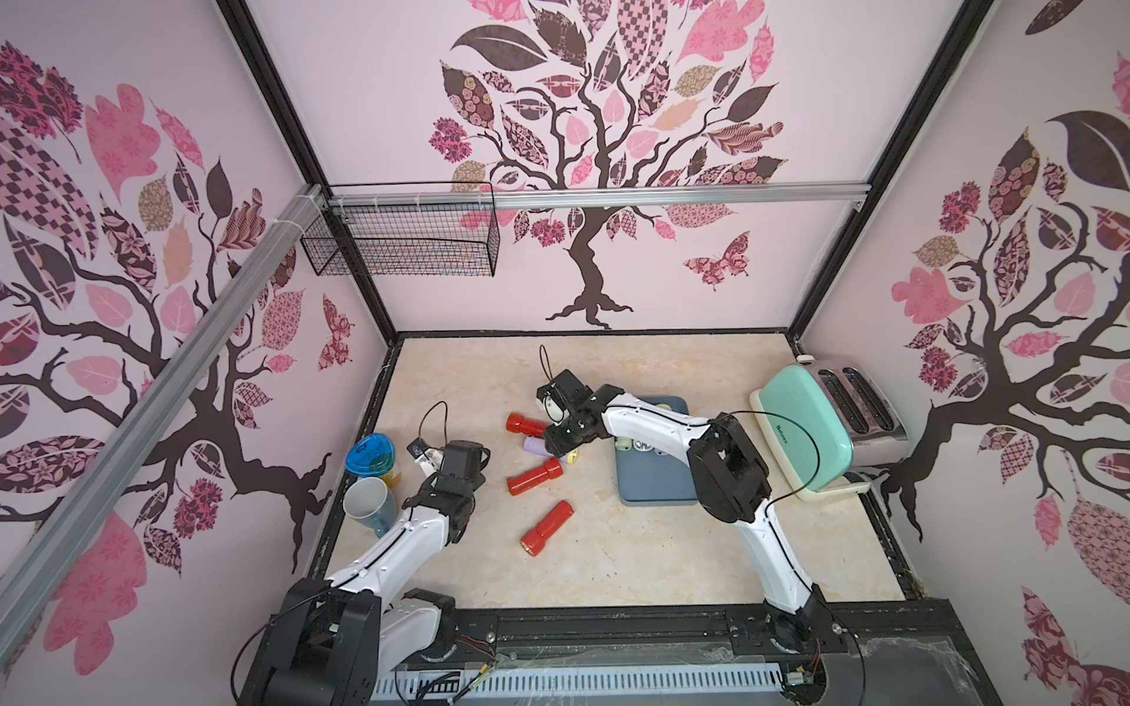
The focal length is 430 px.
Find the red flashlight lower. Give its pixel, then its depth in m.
(532, 544), 0.822 m
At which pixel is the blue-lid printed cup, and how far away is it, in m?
(372, 454), 0.879 m
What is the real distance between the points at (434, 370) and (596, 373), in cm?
43.9
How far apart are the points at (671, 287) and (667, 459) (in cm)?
49.3
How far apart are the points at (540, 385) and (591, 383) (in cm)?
13.5
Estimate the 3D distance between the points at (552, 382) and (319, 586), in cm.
47.0
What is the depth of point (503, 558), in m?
0.844
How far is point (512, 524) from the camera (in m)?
0.887
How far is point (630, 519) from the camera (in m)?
0.893
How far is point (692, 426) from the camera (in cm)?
60.6
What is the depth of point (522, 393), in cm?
110.5
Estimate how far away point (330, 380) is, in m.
0.985
